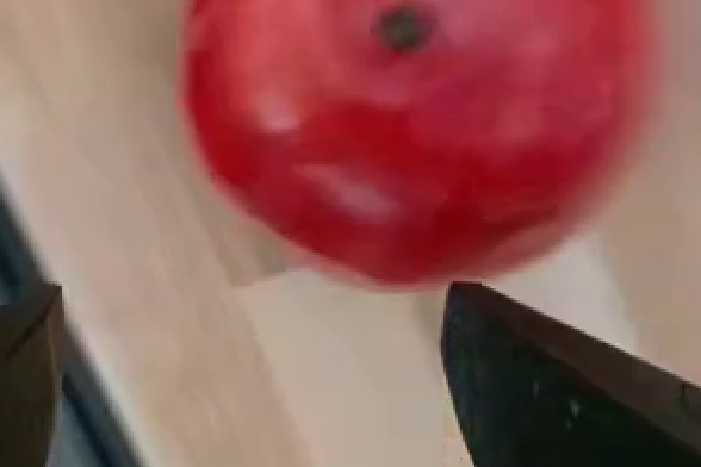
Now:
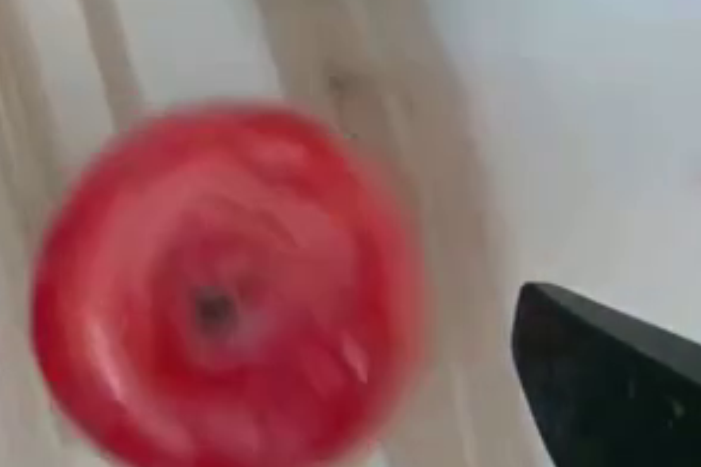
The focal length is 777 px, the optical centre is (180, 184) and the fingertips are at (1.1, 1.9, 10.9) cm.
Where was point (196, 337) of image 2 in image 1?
[381, 64]
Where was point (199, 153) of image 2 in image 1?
out of view
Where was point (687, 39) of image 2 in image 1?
out of view
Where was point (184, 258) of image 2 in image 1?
out of view
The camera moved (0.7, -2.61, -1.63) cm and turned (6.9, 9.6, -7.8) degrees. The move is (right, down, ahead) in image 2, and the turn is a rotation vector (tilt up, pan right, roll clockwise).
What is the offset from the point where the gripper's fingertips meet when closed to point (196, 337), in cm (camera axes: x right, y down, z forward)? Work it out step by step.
Match in image 1: (381, 64)
Lens distortion: small
Without the rotation = (381, 64) rotated by (-6.9, -9.6, 7.8) degrees = (253, 179)
Parallax in y = 179 − 337 = -158 px
Pixels from centre = 179 − 184 = -5 px
Depth = (focal length × move down − pixels from centre × move ahead) ÷ parallax = (777 × (-2.61) − (-5) × (-1.63)) ÷ (-158) = (-2027.97 − 8.15) ÷ (-158) = -2036.12 ÷ (-158) = 12.9 cm
Right of the camera = (x − centre x) × depth ÷ focal length = (196 − 180) × 12.9 ÷ 777 = 0.3 cm
Down from the camera = (y − centre y) × depth ÷ focal length = (337 − 184) × 12.9 ÷ 777 = 2.5 cm
From the fingertips = (right, down, depth) − fingertips = (0.3, 2.5, 12.9) − (1.1, 1.9, 10.9) = (-0.8, 0.6, 2.0) cm
Is that point where the fingertips would close? no
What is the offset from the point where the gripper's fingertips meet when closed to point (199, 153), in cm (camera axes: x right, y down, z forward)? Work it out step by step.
Match in image 1: out of view, so can't triangulate
Estimated depth ≈ 12.6 cm
Right of the camera = (x − centre x) × depth ÷ focal length = (199 − 180) × 12.6 ÷ 777 = 0.3 cm
Down from the camera = (y − centre y) × depth ÷ focal length = (153 − 184) × 12.6 ÷ 777 = -0.5 cm
From the fingertips = (right, down, depth) − fingertips = (0.3, -0.5, 12.6) − (1.1, 1.9, 10.9) = (-0.8, -2.4, 1.7) cm
Is that point where the fingertips would close? no
